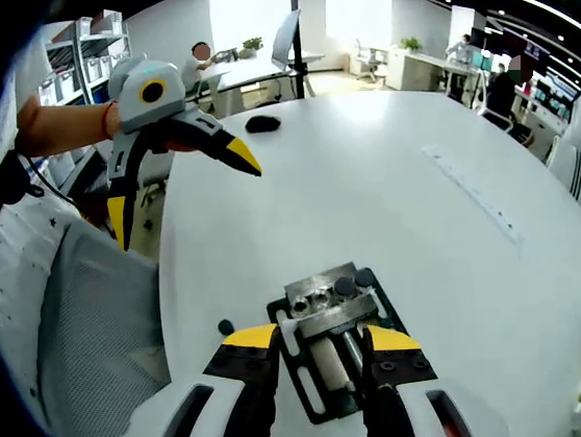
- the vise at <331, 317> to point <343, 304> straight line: 1.8 cm.
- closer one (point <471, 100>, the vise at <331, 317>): The vise at <331, 317>.
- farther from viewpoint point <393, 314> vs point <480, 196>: Point <480, 196>.
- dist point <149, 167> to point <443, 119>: 158.8 cm.
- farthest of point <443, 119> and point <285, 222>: Point <443, 119>.
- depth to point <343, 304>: 19.8 cm.
